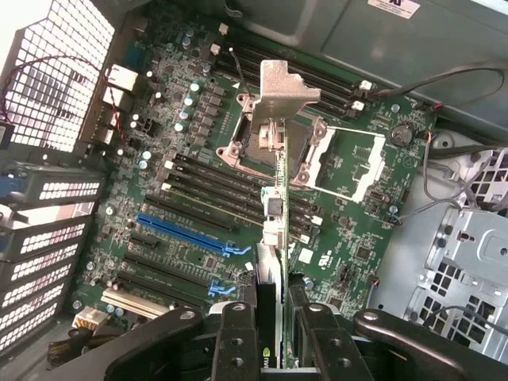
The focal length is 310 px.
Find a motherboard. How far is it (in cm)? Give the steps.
Location: (177, 234)
Edges: (104, 150), (387, 246)
Apparent size = sqrt((387 - 104)**2 + (246 - 150)**2) = 299 px
Actual size ~ 29.6 cm
Distance = focal length * actual size / apparent size = 310 * 29.6 / 299 = 30.7 cm
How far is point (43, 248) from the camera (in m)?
0.241
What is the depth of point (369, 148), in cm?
31.1
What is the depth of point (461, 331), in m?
0.270
